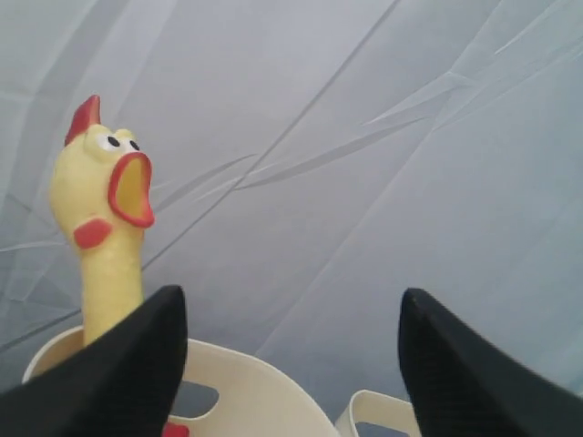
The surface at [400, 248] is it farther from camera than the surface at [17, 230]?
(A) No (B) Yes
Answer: B
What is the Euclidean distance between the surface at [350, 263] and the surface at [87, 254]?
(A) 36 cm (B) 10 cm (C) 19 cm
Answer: A
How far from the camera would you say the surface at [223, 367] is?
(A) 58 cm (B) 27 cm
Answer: B
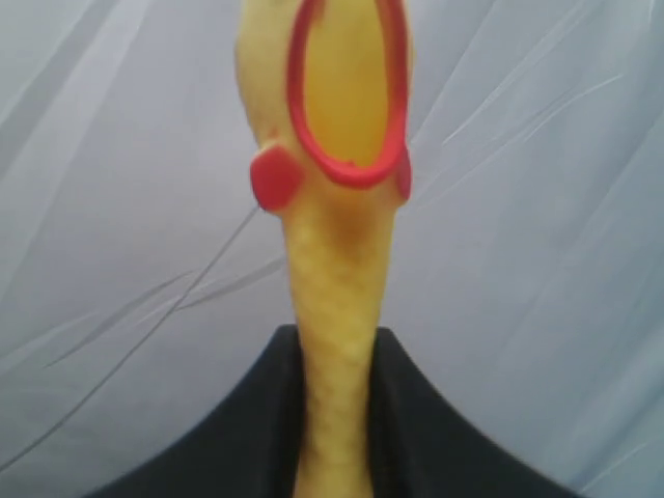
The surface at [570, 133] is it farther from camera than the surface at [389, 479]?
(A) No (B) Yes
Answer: B
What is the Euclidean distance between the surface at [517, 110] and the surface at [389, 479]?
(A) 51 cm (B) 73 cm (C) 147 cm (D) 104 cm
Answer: A
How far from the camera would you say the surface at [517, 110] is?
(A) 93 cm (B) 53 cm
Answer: B
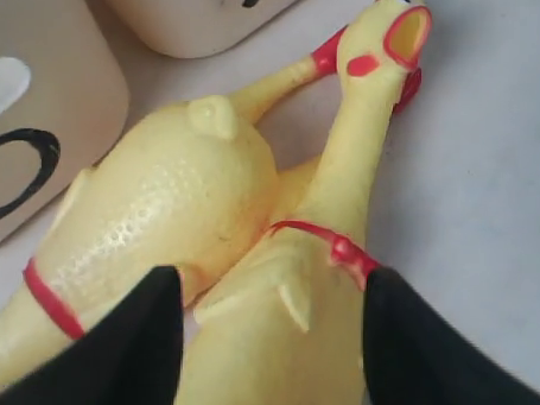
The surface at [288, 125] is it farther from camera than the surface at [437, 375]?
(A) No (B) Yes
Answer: B
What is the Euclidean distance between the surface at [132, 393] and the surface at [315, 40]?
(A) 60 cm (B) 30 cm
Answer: B
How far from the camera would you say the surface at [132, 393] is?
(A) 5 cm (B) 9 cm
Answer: B
